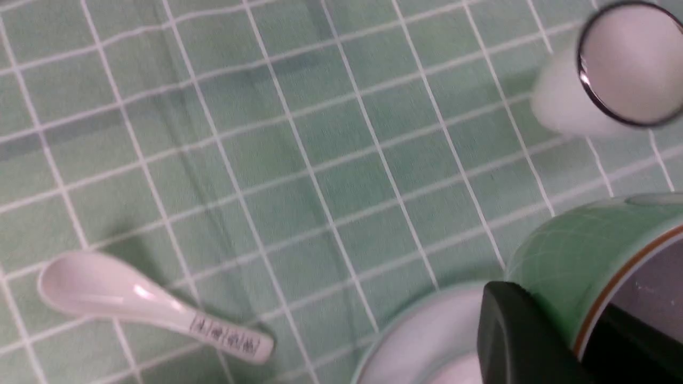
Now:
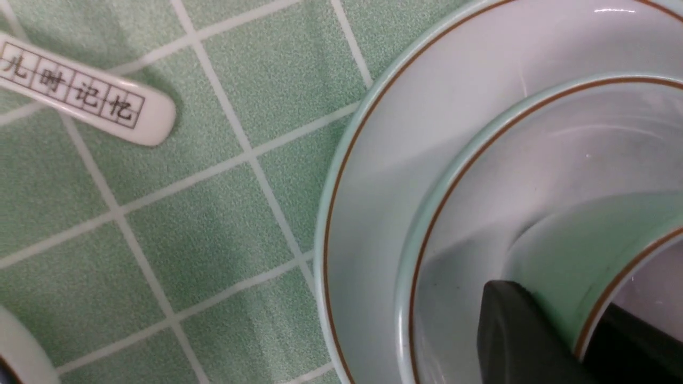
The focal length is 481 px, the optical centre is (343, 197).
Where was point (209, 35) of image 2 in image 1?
[294, 307]
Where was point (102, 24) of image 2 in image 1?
[241, 301]
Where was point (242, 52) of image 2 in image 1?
[309, 313]
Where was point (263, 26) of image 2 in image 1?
[321, 300]
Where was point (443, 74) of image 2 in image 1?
[414, 331]
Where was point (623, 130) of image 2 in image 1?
hidden
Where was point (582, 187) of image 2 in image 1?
out of view
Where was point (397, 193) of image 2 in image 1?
out of view
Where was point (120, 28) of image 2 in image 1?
[250, 303]
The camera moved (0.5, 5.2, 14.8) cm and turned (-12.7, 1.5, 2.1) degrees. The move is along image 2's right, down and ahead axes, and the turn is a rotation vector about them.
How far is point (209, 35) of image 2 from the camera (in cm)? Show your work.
In image 1: (294, 307)
Lens distortion: small
Without the rotation = (294, 307) rotated by (12.7, -1.5, -2.1) degrees = (285, 201)
Shift in y = 201 - 35 = 166 px
Pixels from centre = 201 - 197 = 4 px
Depth = (focal length * move down - pixels from centre * move ahead) / shift = (481 * 5.2 - 4 * 14.8) / 166 = (2501.2 - 59.2) / 166 = 2442 / 166 = 14.7 cm
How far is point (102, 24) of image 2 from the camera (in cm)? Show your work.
In image 1: (241, 301)
Lens distortion: small
Without the rotation = (241, 301) rotated by (12.7, -1.5, -2.1) degrees = (232, 197)
Shift in y = 197 - 24 = 173 px
Pixels from centre = 197 - 197 = 0 px
Depth = (focal length * move down - pixels from centre * move ahead) / shift = (481 * 5.2 - 0 * 14.8) / 173 = (2501.2 - 0) / 173 = 2501.2 / 173 = 14.5 cm
